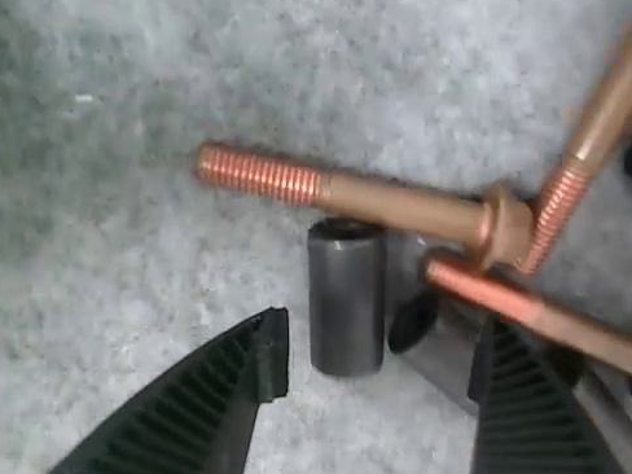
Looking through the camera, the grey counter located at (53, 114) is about 5.1 in away.
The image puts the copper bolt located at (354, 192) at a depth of 5.0 in.
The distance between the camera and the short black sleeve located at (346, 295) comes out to 5.1 in.
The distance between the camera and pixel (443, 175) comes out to 5.4 in.
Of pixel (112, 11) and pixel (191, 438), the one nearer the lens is pixel (191, 438).
